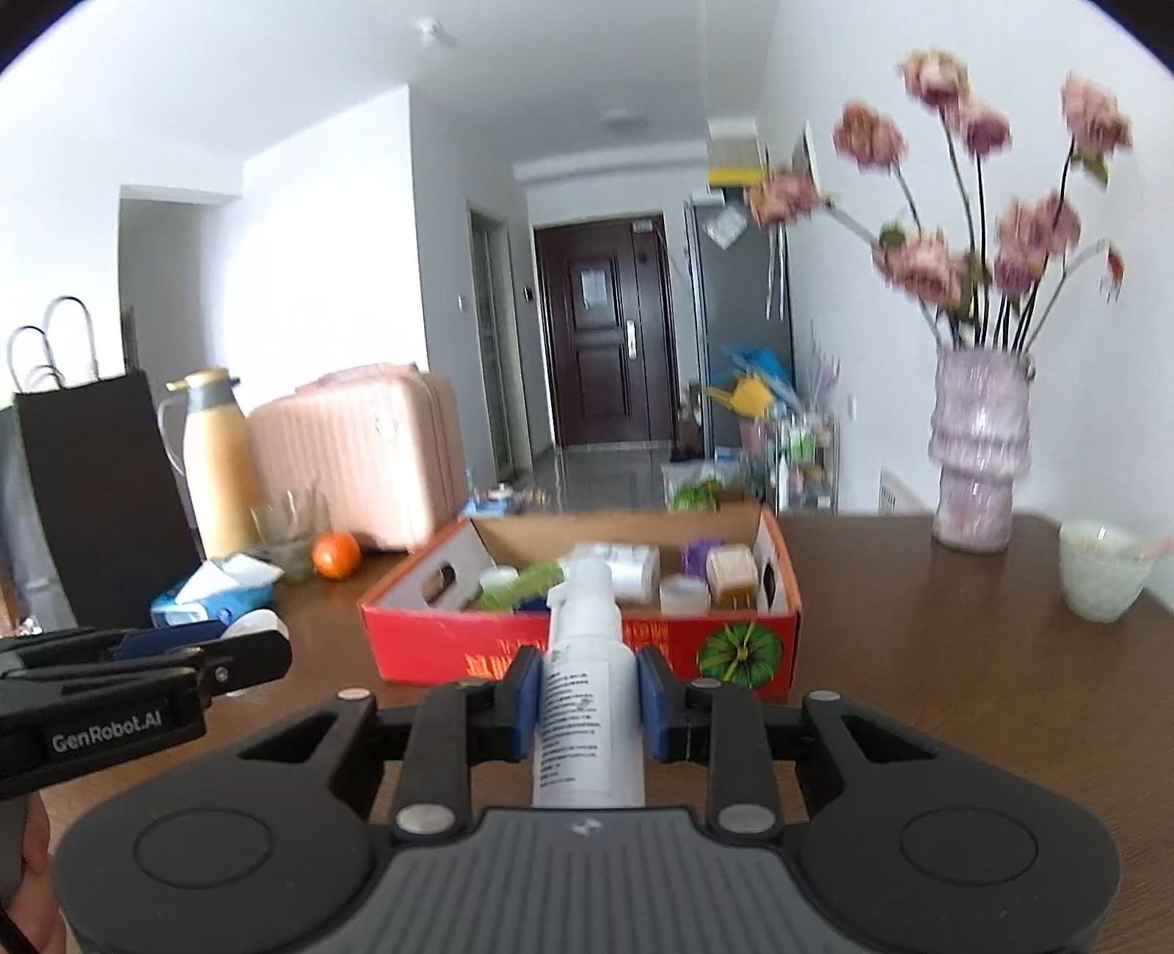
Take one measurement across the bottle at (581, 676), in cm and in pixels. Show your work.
True size ≈ 2.2 cm
Edges: (542, 676), (637, 676)
Size in the image = 637 - 542 = 95 px
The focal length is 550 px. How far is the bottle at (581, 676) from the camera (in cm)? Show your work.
Distance from the camera = focal length * true size / size in the image = 550 * 2.2 / 95 = 12.7 cm
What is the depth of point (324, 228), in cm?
259.6
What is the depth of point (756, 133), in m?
2.846
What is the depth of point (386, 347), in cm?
278.4
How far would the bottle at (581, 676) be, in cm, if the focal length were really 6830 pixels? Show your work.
Distance from the camera = focal length * true size / size in the image = 6830 * 2.2 / 95 = 158.2 cm
